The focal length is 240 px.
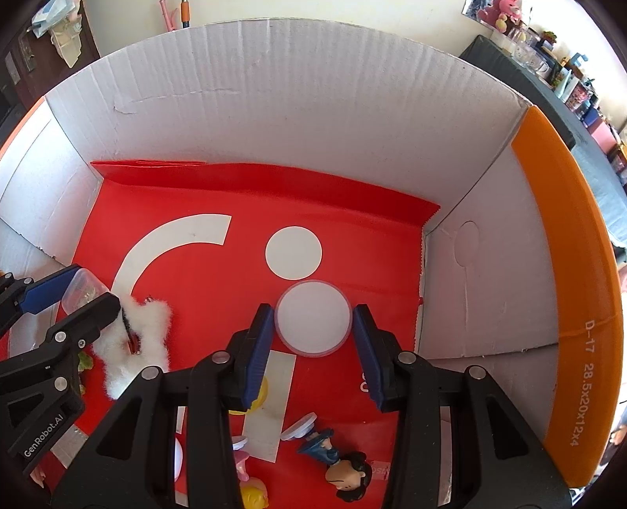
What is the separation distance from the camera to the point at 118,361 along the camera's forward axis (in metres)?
0.090

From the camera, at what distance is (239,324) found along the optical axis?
0.122 metres

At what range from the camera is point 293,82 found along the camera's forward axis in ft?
0.257

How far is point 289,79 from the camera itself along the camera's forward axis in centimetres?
7.7

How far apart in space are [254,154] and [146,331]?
0.111 metres

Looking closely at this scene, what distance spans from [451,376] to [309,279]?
0.084 meters

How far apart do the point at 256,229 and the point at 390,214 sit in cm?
8.0

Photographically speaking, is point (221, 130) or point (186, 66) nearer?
point (186, 66)

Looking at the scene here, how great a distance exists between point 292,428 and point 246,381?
0.149 ft

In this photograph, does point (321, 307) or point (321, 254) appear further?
point (321, 254)

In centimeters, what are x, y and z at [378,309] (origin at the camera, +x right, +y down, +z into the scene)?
(3.6, 3.0, 12.8)

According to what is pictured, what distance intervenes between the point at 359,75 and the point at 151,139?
0.120 metres

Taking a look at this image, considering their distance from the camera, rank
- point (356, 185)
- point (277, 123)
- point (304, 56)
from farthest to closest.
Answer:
point (356, 185), point (277, 123), point (304, 56)

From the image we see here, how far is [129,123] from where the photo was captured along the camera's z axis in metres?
0.097

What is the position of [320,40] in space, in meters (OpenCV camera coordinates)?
(0.003, -0.075, 0.060)

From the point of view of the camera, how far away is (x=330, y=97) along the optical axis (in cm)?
8.2

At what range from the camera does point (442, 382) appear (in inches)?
2.65

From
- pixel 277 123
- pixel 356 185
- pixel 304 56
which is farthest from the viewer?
pixel 356 185

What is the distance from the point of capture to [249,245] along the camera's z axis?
0.452 feet

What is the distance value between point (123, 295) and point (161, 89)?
12.4cm

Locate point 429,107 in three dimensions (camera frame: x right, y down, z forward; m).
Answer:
(0.045, -0.056, 0.073)

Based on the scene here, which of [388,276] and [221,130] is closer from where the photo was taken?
[221,130]

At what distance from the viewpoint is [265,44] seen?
64 millimetres
